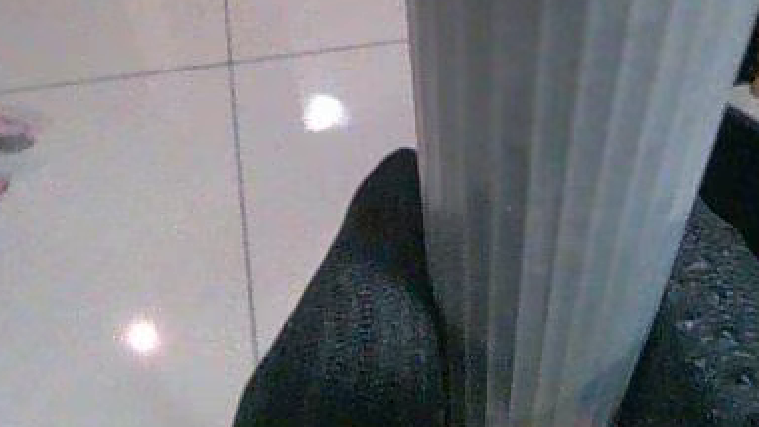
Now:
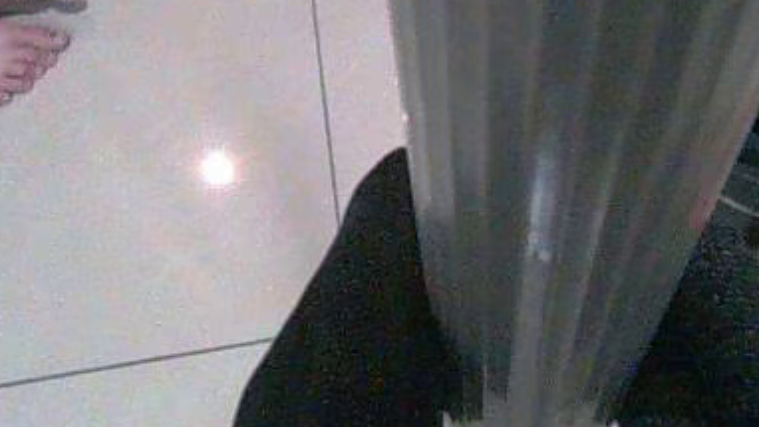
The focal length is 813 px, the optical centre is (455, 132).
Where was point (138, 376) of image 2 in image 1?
out of view
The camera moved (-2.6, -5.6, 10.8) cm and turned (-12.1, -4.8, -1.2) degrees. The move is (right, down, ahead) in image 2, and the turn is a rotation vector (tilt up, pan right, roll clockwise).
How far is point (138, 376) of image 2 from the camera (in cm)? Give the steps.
In image 1: out of view, so can't triangulate
Estimated depth ~ 73.9 cm
